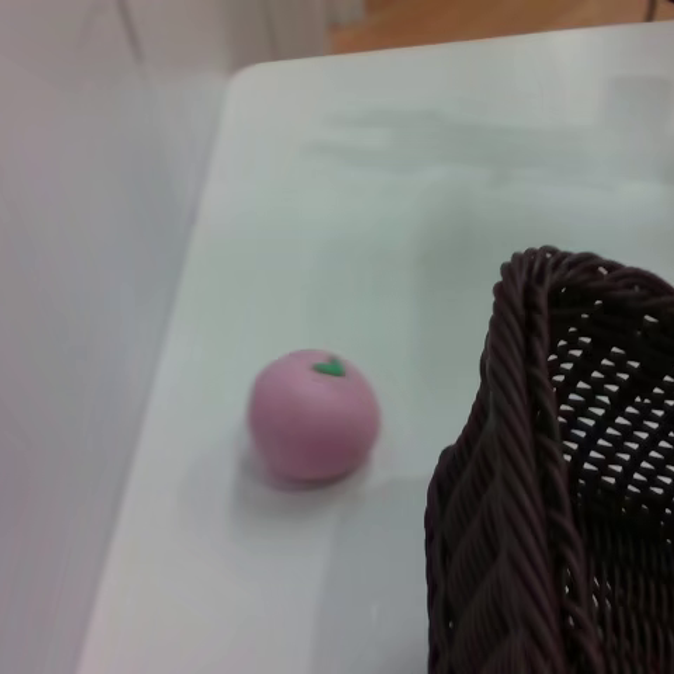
1. Does a 3.1 centimeters opening suffice to grasp the whole peach across its width?
no
2. How far off is the whole peach from whoever took this picture in centimetres? Roughly is fine.
About 39 centimeters from the camera.
